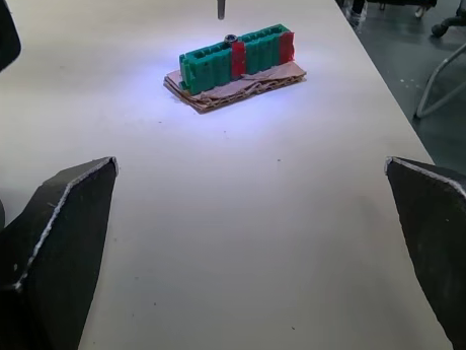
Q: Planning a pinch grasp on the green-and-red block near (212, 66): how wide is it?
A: Approximately 1.5 cm.
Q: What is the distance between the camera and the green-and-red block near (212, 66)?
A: About 15.4 cm from the camera.
